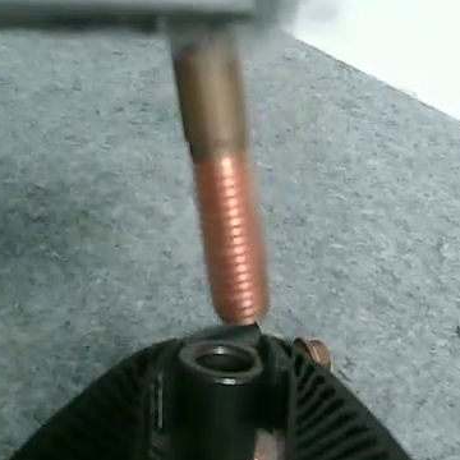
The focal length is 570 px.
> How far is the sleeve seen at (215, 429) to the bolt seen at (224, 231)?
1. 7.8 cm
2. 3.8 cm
2.
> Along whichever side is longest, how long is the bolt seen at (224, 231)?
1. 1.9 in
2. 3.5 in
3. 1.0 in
1.
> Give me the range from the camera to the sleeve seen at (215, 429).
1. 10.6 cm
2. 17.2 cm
1.
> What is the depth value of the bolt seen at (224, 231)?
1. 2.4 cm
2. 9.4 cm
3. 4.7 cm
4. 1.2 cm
2.
